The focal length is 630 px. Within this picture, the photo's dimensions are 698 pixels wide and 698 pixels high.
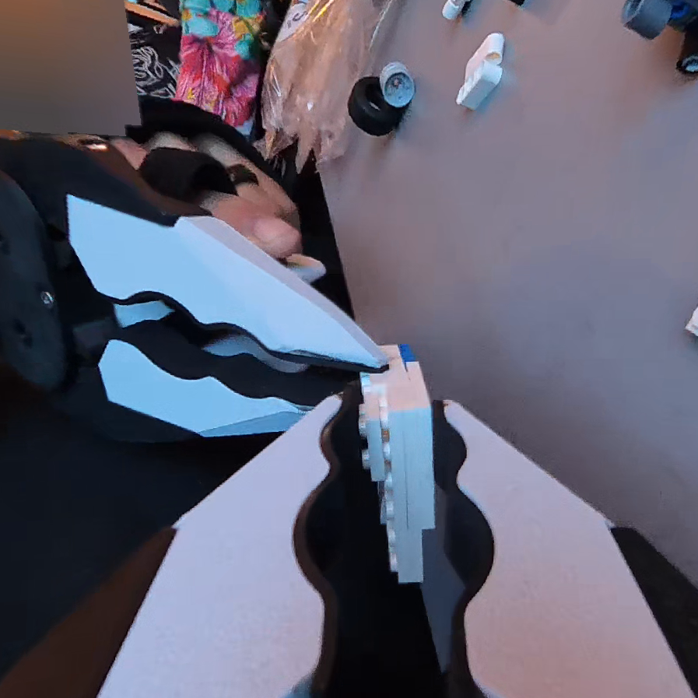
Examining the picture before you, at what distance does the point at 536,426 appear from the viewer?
180mm

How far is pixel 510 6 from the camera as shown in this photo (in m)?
0.28

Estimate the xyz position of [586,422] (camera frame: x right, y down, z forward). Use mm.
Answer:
(63, 21, 159)

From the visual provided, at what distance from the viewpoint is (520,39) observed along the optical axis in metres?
0.26

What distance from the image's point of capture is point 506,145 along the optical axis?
0.25 meters

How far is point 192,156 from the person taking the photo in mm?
206

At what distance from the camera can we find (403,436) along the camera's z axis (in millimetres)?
139

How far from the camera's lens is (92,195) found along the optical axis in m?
0.19

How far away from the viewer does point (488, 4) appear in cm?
29.9

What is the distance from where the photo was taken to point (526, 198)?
0.730ft
